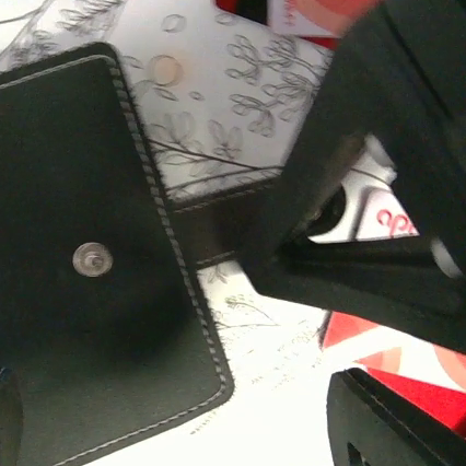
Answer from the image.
Quick one: gripper-relative move to the metal snap stud at x=91, y=257, all three components (centimeters)? Return JSON. Positive means right and up and forward. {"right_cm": -2.3, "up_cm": 1.0, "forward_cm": 3.8}
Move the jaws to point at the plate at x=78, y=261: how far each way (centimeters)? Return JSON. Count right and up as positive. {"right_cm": null, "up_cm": null}
